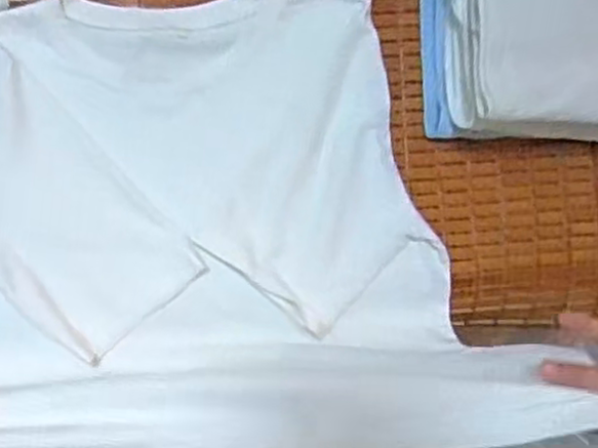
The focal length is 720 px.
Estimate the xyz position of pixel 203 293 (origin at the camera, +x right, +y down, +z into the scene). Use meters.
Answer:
(-0.096, 0.070, 0.702)

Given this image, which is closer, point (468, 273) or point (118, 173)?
point (118, 173)

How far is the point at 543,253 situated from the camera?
0.792 metres

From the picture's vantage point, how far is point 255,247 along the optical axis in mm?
706

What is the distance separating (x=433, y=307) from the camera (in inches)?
29.33

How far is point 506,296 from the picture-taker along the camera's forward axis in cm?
79.5

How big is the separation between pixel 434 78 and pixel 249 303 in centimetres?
29.0

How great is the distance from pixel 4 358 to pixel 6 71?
28.2cm

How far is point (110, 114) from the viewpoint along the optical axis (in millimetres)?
687

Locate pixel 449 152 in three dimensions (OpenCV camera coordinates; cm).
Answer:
(14.8, -7.0, 76.8)

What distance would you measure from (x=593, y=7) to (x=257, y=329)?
40.9cm

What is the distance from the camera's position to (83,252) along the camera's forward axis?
0.683 m

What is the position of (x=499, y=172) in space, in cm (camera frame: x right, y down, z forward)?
(20.0, -4.9, 77.9)

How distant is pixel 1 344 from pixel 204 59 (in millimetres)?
346

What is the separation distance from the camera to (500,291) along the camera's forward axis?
792mm

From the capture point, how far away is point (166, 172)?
69.6cm

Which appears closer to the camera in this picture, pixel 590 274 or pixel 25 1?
pixel 25 1

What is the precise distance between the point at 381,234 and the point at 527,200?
0.532 ft

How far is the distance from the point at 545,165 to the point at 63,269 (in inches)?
19.62

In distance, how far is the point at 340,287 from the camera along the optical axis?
0.730 meters
